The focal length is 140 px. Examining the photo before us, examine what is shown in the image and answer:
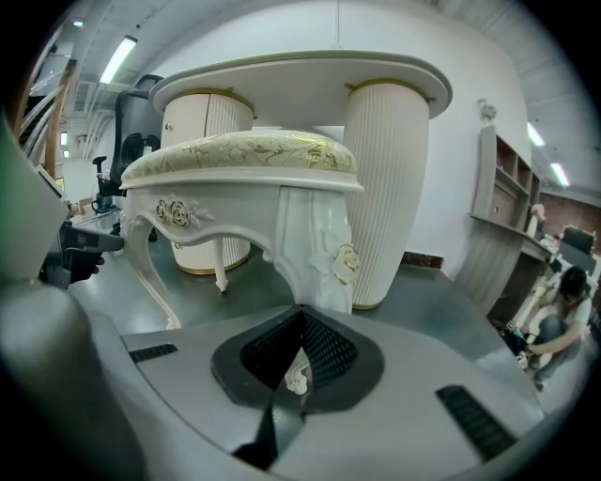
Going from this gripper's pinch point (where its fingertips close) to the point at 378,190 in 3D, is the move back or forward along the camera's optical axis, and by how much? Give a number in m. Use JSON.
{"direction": "forward", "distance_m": 0.249}

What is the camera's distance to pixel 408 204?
1.152ft

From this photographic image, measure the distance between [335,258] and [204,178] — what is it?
0.125 m

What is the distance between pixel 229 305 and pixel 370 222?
0.532 m

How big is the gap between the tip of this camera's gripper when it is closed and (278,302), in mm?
420

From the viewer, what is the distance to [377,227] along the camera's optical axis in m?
0.385

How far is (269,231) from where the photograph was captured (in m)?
0.116

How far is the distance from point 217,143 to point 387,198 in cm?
40.4

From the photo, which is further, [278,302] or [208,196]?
[278,302]

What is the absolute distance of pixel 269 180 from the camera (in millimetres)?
109

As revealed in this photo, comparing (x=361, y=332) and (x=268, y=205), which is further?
(x=268, y=205)

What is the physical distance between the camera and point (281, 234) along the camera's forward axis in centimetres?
11.3

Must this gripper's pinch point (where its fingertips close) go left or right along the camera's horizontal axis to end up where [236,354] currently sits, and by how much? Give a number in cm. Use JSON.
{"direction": "left", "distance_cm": 2.3}

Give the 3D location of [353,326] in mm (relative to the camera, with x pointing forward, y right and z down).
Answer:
(79, 33, 56)

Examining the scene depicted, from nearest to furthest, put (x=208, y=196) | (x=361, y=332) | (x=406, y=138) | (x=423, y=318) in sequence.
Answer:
1. (x=361, y=332)
2. (x=208, y=196)
3. (x=406, y=138)
4. (x=423, y=318)

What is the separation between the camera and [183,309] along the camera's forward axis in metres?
0.378

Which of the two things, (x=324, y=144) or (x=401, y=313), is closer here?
(x=324, y=144)

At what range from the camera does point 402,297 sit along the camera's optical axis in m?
0.536

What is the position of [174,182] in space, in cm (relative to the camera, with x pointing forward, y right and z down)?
(10.5, -12.3, -5.3)

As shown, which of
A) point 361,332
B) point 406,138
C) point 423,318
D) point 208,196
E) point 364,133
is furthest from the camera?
point 423,318

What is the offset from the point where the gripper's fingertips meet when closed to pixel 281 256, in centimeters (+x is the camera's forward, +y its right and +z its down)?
(1.0, -1.0, -3.7)

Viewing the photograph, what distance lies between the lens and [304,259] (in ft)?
0.370

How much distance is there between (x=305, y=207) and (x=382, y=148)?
0.371m

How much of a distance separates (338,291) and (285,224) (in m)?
0.071

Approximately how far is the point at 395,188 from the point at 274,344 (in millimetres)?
430

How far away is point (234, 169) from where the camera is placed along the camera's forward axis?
0.317 feet

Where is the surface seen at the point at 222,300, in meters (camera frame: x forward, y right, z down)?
(0.446, -0.285, 0.224)
